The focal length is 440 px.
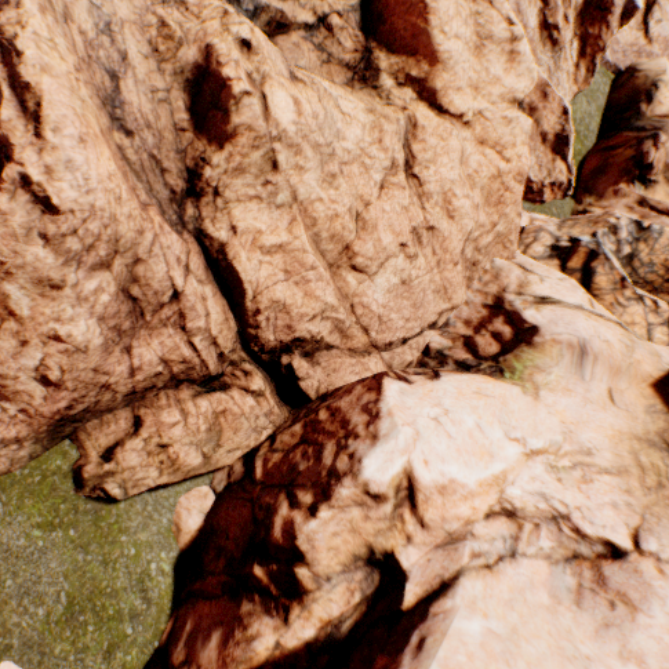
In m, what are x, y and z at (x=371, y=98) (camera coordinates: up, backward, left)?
(3.95, -7.87, -0.62)

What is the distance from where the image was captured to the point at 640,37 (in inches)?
506

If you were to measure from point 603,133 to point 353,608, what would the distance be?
493 inches

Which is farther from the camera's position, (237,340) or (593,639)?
(237,340)

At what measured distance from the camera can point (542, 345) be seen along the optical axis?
7.28m

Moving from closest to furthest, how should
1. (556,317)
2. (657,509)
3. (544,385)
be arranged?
(657,509), (544,385), (556,317)

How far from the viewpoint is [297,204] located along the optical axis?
7.15 m

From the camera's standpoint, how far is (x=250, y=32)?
21.4 ft

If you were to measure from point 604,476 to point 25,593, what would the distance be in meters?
8.28

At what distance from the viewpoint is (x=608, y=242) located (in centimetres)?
920

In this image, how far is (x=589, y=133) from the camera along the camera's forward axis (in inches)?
454

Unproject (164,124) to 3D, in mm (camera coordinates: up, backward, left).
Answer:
(2950, -6566, 2422)

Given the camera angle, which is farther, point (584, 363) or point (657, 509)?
point (584, 363)

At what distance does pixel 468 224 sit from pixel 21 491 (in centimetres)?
842

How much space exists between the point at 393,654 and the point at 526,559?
223cm

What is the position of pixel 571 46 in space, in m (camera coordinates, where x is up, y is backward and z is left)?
(6.54, -10.82, -5.43)

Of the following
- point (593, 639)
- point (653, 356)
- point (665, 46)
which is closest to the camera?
point (593, 639)

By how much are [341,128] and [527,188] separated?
5.41 m

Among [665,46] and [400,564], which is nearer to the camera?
[400,564]

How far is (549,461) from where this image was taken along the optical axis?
6.23 meters

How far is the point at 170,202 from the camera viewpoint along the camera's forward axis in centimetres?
670

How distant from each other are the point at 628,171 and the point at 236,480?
35.8 feet

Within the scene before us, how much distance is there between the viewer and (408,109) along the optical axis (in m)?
7.76
